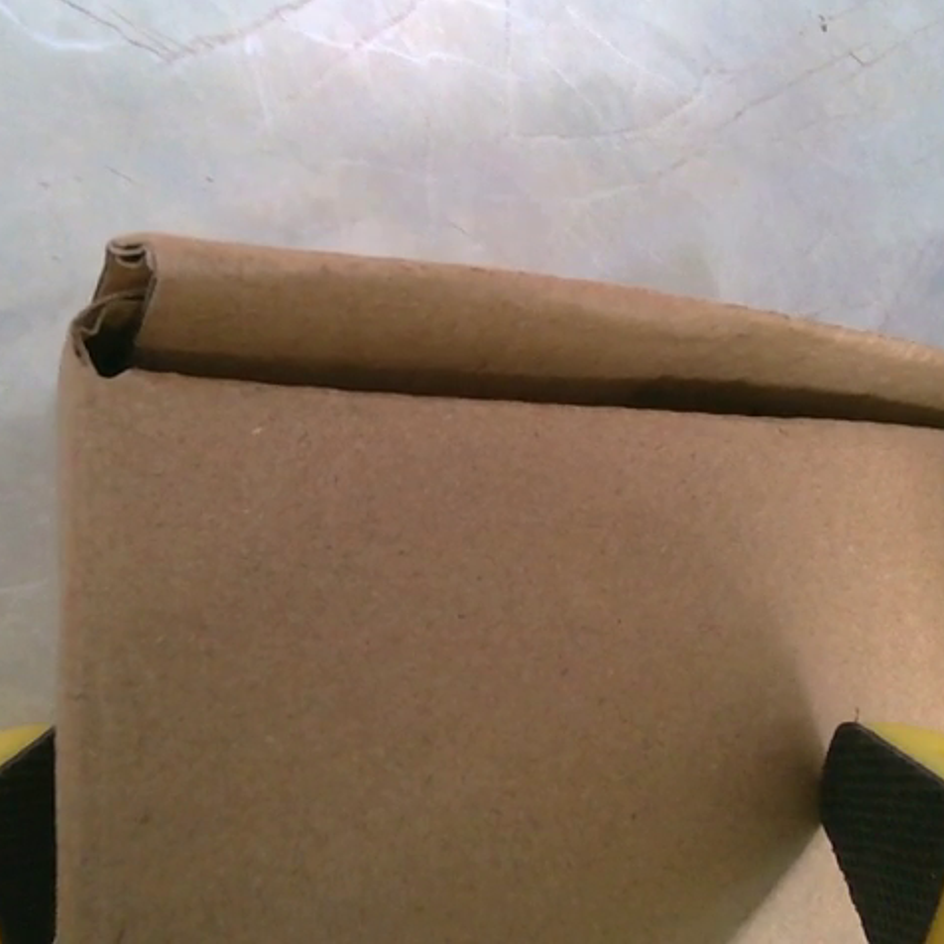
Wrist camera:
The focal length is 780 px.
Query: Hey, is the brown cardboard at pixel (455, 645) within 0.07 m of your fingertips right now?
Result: yes
